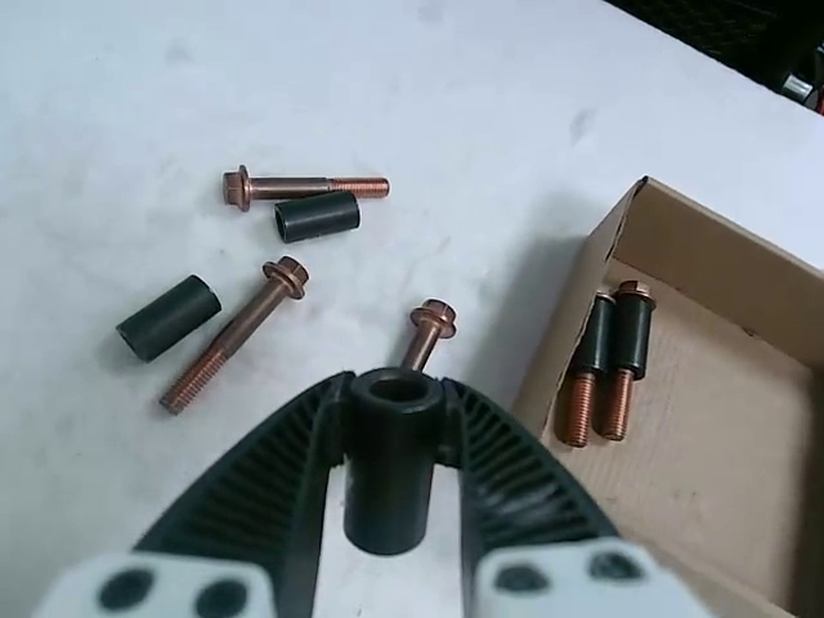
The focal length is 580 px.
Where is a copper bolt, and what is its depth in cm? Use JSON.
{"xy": [435, 317], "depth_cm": 24.3}
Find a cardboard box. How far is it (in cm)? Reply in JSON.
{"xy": [722, 259], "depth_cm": 26.7}
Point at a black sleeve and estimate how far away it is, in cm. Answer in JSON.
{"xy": [388, 469], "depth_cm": 11.9}
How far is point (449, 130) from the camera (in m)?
0.32
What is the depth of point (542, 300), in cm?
27.8
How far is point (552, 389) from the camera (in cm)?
21.2
